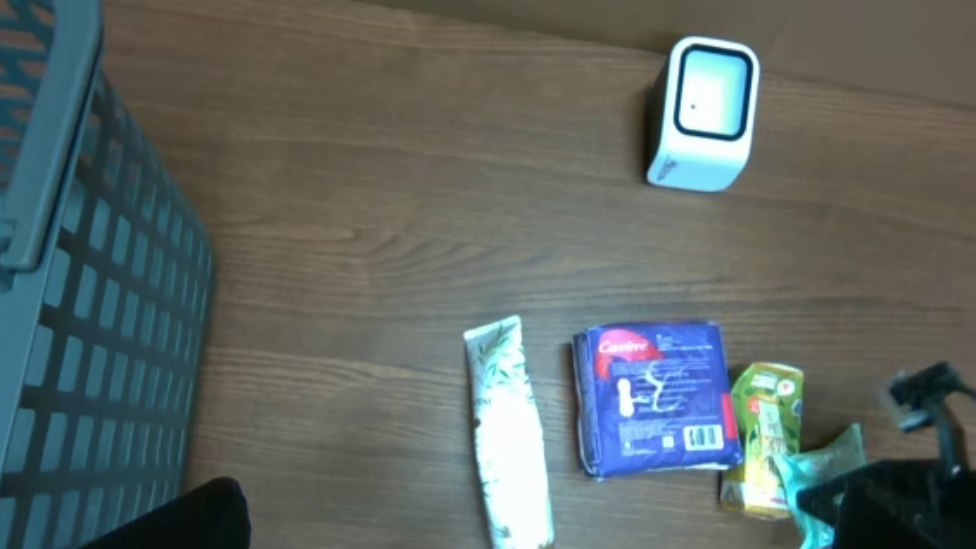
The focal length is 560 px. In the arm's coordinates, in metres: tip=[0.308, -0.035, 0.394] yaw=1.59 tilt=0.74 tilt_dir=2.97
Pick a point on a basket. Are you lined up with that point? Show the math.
Basket: pixel (94, 249)
Spot straight below the gripper: (451, 474)
Error right in the image ≈ -0.191 m
Error up in the image ≈ 0.110 m
Image right, in the arm's axes = (cos(yaw), sin(yaw)) = (cos(1.59), sin(1.59)) = (-0.019, 1.000)
Image up, in the arm's axes = (-sin(yaw), cos(yaw)) = (-1.000, -0.019)
Move = error right × image right + error up × image up = -0.191 × (-0.019, 1.000) + 0.110 × (-1.000, -0.019) = (-0.106, -0.193) m
Target = tip + move = (0.308, -0.035) + (-0.106, -0.193) = (0.202, -0.228) m
Distance to move = √((-0.106)² + (-0.193)²) = 0.220 m
Lined up (within 0.02 m)? 0.220 ≥ 0.02, so no
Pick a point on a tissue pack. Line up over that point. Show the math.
Tissue pack: pixel (655, 425)
Spot straight below the gripper: (451, 474)
Error right in the image ≈ 0.161 m
Error up in the image ≈ 0.041 m
Image right, in the arm's axes = (cos(yaw), sin(yaw)) = (cos(1.59), sin(1.59)) = (-0.019, 1.000)
Image up, in the arm's axes = (-sin(yaw), cos(yaw)) = (-1.000, -0.019)
Move = error right × image right + error up × image up = 0.161 × (-0.019, 1.000) + 0.041 × (-1.000, -0.019) = (-0.044, 0.160) m
Target = tip + move = (0.308, -0.035) + (-0.044, 0.160) = (0.264, 0.125) m
Distance to move = √((-0.044)² + 0.160²) = 0.166 m
Lined up to begin with (within 0.02 m)? 0.166 ≥ 0.02, so no
